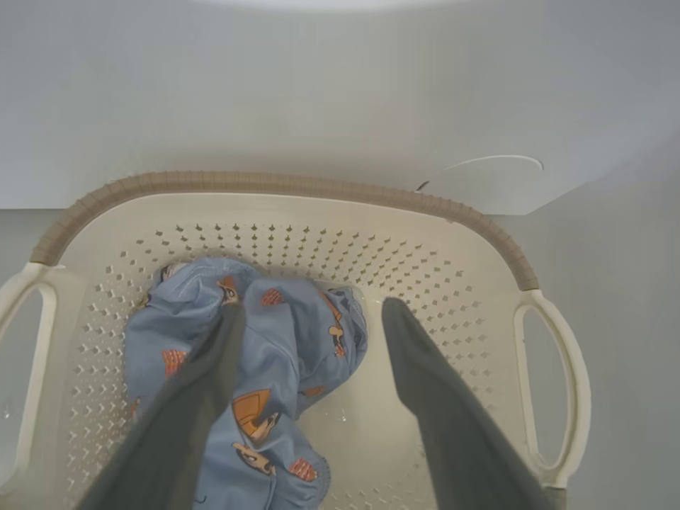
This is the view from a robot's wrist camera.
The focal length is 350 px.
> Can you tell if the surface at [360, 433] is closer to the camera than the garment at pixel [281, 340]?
No.
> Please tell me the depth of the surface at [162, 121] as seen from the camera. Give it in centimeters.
~19.3 centimeters.
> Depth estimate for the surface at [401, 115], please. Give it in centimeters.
~21.2 centimeters.
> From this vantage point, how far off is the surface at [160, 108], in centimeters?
~18.3 centimeters.
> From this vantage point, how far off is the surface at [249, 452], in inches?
~8.4 inches.
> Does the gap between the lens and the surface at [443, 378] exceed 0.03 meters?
Yes.
